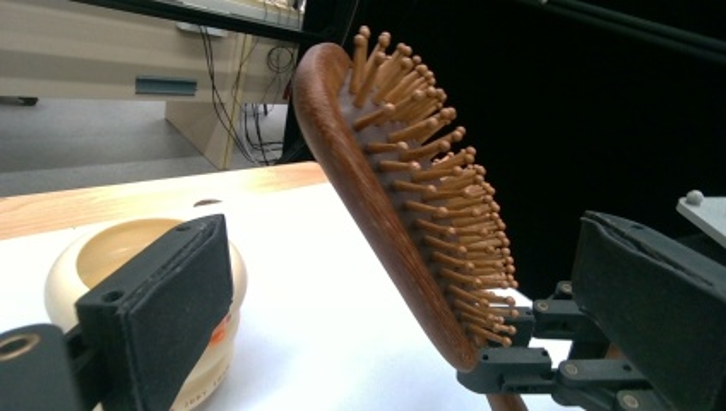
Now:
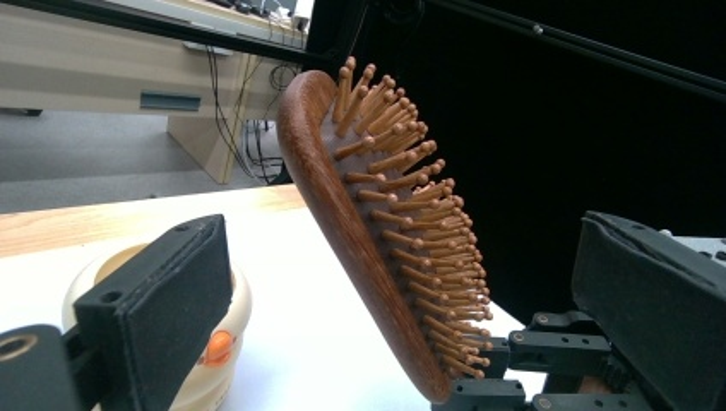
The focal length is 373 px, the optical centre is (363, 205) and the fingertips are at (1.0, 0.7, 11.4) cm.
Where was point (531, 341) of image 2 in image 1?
[556, 310]
